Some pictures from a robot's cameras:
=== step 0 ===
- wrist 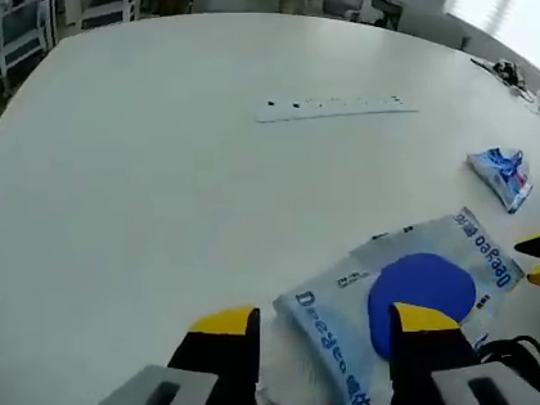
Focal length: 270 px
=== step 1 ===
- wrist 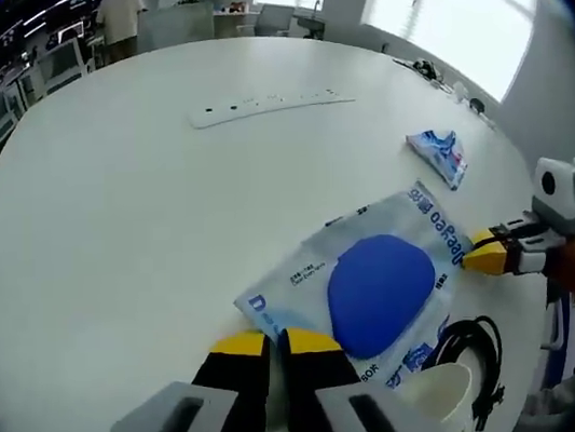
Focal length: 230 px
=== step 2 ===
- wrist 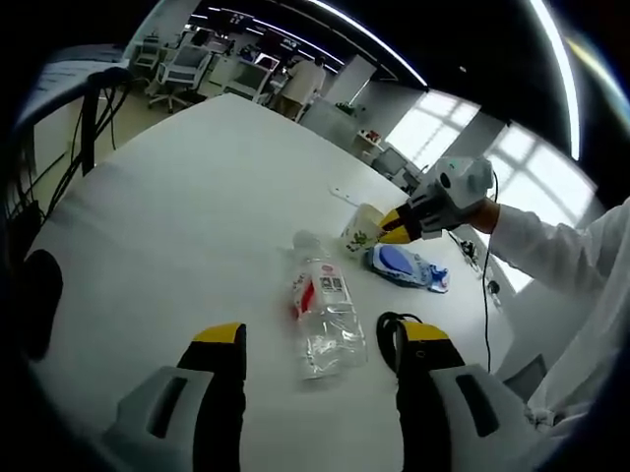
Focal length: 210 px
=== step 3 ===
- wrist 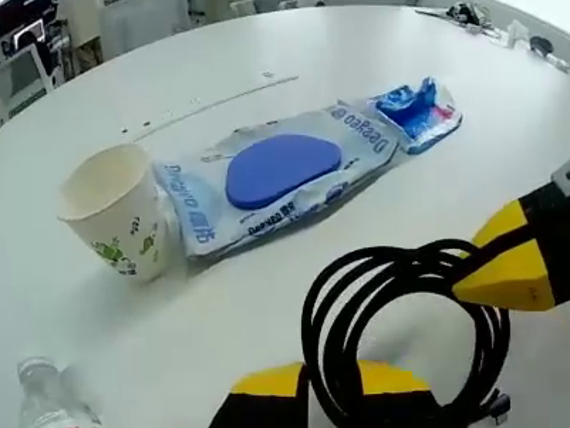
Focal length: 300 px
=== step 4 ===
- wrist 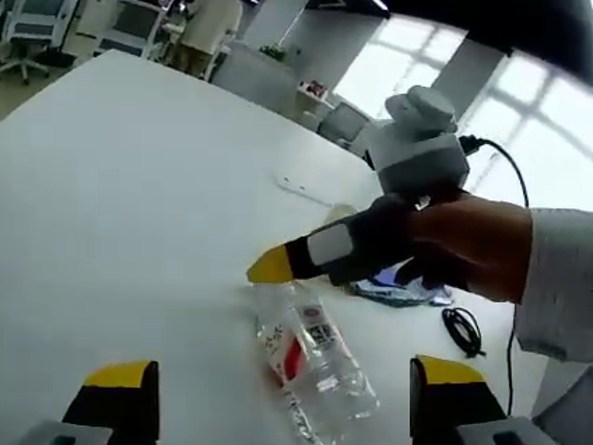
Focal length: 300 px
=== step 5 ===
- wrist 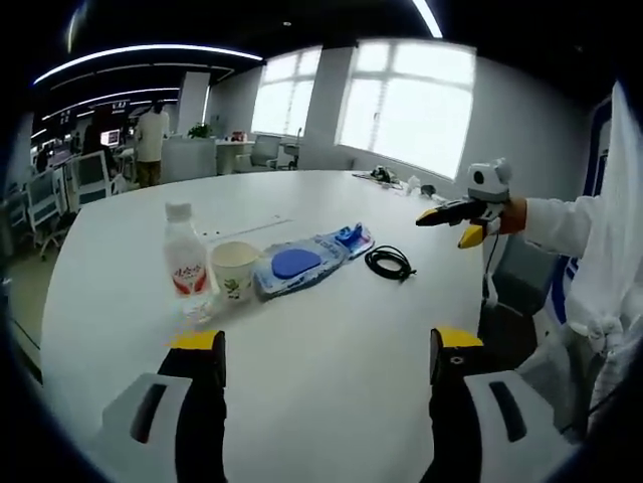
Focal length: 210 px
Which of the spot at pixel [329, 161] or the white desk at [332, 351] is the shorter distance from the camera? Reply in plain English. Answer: Of the spot at pixel [329, 161] and the white desk at [332, 351], the lower depth value goes to the white desk at [332, 351].
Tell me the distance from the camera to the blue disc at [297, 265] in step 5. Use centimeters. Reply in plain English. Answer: Along the camera's viewing axis, the blue disc at [297, 265] in step 5 is 41.5 centimeters out.
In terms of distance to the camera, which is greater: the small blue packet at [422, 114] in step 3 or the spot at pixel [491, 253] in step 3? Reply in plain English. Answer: Measured from the camera, the farther of the small blue packet at [422, 114] in step 3 and the spot at pixel [491, 253] in step 3 is the small blue packet at [422, 114] in step 3.
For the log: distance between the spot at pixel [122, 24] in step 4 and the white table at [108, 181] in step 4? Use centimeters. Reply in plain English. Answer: The straight-line distance between the spot at pixel [122, 24] in step 4 and the white table at [108, 181] in step 4 is 243.4 centimeters.
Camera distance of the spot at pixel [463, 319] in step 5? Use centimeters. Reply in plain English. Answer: The range from the camera to the spot at pixel [463, 319] in step 5 is 35.3 centimeters.
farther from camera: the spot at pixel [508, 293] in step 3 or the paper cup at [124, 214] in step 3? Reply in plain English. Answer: Between the spot at pixel [508, 293] in step 3 and the paper cup at [124, 214] in step 3, the more distant from the lens is the paper cup at [124, 214] in step 3.
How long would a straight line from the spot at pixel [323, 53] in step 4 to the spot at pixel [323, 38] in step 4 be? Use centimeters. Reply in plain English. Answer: The spot at pixel [323, 53] in step 4 and the spot at pixel [323, 38] in step 4 sit about 49.4 centimeters from each other.
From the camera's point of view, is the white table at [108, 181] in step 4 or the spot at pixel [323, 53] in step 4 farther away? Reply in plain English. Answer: Ranking the spot at pixel [323, 53] in step 4 and the white table at [108, 181] in step 4 by depth, the farther comes out as the spot at pixel [323, 53] in step 4.
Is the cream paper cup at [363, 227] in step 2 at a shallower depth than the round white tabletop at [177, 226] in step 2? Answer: no
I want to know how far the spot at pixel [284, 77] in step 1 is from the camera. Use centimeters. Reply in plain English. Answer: The image puts the spot at pixel [284, 77] in step 1 at a depth of 38.6 centimeters.
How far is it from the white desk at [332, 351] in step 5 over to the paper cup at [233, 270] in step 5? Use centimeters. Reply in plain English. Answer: The segment joining the white desk at [332, 351] in step 5 and the paper cup at [233, 270] in step 5 has a length of 17.6 centimeters.
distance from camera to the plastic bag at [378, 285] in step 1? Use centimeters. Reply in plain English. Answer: Measured from the camera, the plastic bag at [378, 285] in step 1 is 14.0 centimeters away.
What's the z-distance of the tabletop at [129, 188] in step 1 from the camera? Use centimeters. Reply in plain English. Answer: The depth of the tabletop at [129, 188] in step 1 is 17.5 centimeters.
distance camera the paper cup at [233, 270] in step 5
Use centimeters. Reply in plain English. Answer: The z-distance from the camera to the paper cup at [233, 270] in step 5 is 26.6 centimeters.
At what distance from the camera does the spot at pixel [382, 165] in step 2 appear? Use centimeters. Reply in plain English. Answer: Measured from the camera, the spot at pixel [382, 165] in step 2 is 303.8 centimeters away.
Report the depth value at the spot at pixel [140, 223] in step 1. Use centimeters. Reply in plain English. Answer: As far as I can tell, the spot at pixel [140, 223] in step 1 is 15.7 centimeters from the camera.
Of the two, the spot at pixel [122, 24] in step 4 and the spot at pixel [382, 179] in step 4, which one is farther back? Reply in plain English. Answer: Comparing how far the spot at pixel [122, 24] in step 4 and the spot at pixel [382, 179] in step 4 are from the camera, the farther is the spot at pixel [122, 24] in step 4.
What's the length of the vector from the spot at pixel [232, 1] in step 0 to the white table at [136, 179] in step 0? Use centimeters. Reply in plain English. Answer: distance from the spot at pixel [232, 1] in step 0 to the white table at [136, 179] in step 0 is roughly 136.1 centimeters
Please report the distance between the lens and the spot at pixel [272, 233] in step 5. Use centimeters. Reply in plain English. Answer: The spot at pixel [272, 233] in step 5 appears at a camera distance of 53.1 centimeters.
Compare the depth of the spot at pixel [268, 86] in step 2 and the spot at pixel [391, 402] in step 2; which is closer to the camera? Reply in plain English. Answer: Of the spot at pixel [268, 86] in step 2 and the spot at pixel [391, 402] in step 2, the shallower in depth is the spot at pixel [391, 402] in step 2.
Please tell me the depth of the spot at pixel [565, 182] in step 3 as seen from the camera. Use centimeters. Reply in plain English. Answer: The distance between the lens and the spot at pixel [565, 182] in step 3 is 9.2 centimeters.
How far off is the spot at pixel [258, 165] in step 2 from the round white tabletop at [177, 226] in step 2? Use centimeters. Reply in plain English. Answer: In the real scene, the round white tabletop at [177, 226] in step 2 and the spot at pixel [258, 165] in step 2 are separated by 24.7 centimeters, point to point.
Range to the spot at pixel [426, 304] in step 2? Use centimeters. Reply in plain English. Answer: The camera sees the spot at pixel [426, 304] in step 2 at a depth of 41.3 centimeters.
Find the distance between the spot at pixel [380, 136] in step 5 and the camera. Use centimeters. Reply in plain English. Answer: The spot at pixel [380, 136] in step 5 lies at roughly 244.9 centimeters from the camera.
